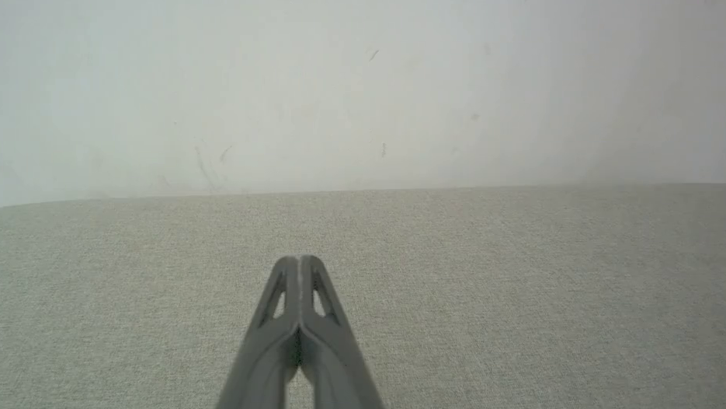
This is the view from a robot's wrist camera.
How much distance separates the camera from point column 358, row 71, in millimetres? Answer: 509 millimetres
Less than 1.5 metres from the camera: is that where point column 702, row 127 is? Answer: Yes
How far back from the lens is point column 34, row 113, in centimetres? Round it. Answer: 45 centimetres
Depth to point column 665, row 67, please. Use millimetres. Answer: 594 millimetres
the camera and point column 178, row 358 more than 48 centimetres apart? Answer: No
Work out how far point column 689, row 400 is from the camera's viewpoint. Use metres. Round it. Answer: 0.23 metres
